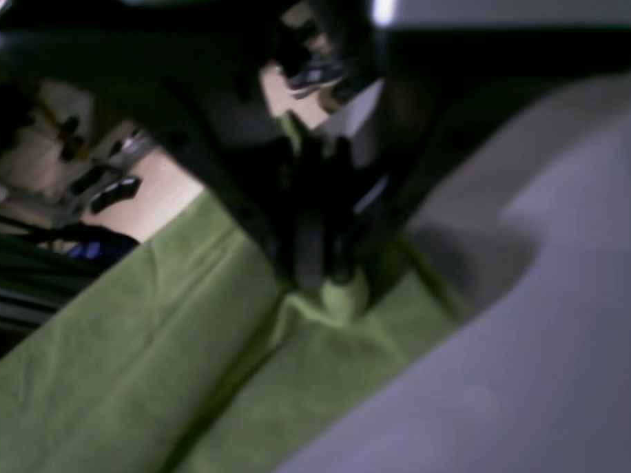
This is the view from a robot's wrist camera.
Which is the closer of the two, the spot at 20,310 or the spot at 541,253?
spot at 541,253
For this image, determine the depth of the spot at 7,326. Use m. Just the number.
0.353
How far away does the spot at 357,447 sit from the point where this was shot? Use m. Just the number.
0.125
